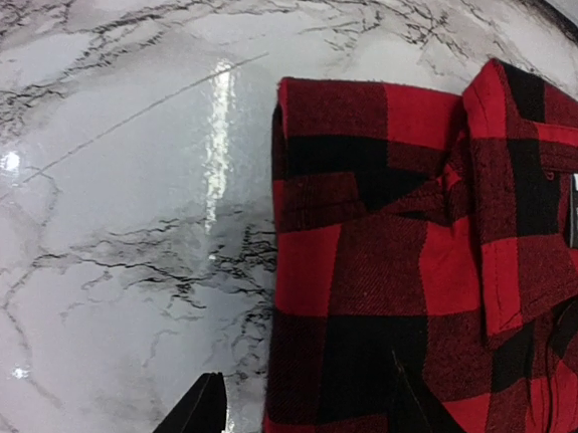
If you stretched a string from the surface at column 8, row 193 straight to the surface at column 507, row 127, how long would it be? A rough figure will do. Don't use digits. Answer: Twenty-two centimetres.
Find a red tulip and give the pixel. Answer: Not in view.
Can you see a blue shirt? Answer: No.
How far is the surface at column 537, row 16 from where the picture was taken? A rough figure will do. Don't use digits. Answer: Seventeen centimetres.
What is the distance between the plaid shirt seen at column 421, row 276 and the surface at column 114, row 335, measured point to point? A rough figure will do. Don't use digits. Answer: Thirteen centimetres.
